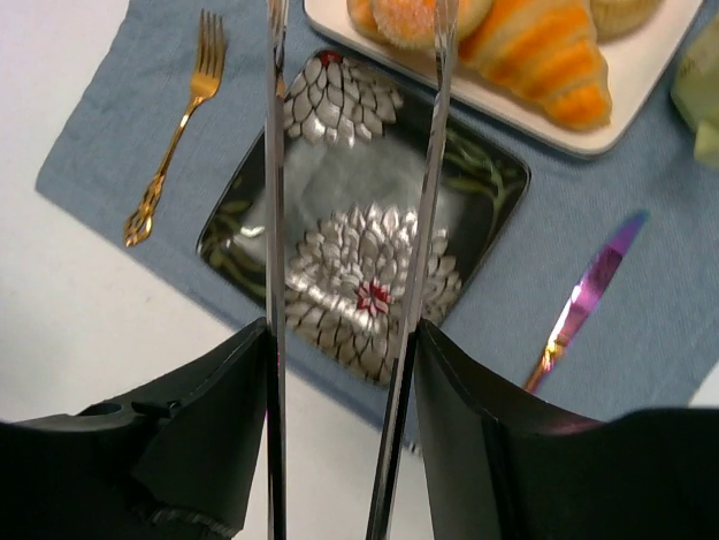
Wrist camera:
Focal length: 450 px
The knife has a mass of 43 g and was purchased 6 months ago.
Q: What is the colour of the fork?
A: The fork is gold.
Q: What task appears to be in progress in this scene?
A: The gripper appears to be setting or arranging a table.
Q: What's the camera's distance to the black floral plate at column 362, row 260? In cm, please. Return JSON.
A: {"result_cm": 34.5}
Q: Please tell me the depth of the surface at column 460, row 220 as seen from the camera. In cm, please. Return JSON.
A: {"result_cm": 32.8}
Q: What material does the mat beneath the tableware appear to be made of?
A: Woven fabric
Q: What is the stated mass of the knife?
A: 43 g
